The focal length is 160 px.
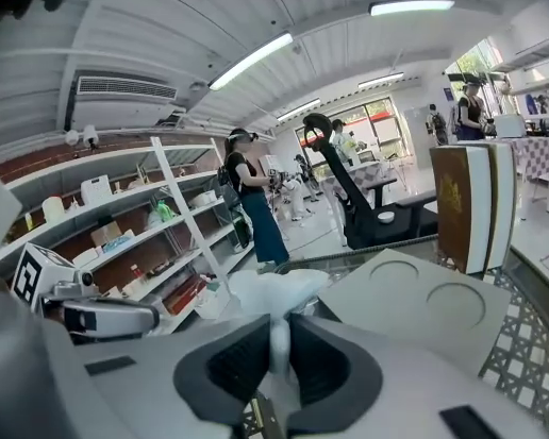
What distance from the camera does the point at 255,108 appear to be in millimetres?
3762

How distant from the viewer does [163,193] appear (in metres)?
2.03

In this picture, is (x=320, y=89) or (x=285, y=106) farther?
(x=285, y=106)

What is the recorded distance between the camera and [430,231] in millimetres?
619

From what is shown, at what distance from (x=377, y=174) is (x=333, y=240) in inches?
39.15

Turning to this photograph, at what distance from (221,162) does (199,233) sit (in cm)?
130.5

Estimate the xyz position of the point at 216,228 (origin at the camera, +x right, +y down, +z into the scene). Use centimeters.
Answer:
(-107.5, 14.6, 291.1)

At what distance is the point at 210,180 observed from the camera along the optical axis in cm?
274.3

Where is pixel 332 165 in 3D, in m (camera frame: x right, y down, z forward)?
(0.256, -0.248, 0.686)

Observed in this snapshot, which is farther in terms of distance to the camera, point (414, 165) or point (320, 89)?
point (414, 165)

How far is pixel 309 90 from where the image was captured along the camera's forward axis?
3.27 meters

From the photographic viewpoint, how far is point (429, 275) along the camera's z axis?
173mm

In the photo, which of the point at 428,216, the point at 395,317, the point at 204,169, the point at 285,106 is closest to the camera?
the point at 395,317

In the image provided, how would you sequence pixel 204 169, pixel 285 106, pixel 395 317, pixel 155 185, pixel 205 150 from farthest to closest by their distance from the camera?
pixel 285 106, pixel 204 169, pixel 205 150, pixel 155 185, pixel 395 317

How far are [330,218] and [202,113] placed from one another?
339.8 cm

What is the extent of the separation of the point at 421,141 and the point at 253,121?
4849 millimetres

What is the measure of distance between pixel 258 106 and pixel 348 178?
3663 millimetres

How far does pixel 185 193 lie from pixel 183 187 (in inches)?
9.07

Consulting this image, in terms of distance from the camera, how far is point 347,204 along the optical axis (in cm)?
92.6

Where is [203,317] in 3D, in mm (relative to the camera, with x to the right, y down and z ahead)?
(-751, 995, 1425)

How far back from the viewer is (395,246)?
0.35m

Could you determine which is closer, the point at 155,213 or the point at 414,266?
the point at 414,266

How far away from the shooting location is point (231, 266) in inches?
84.72
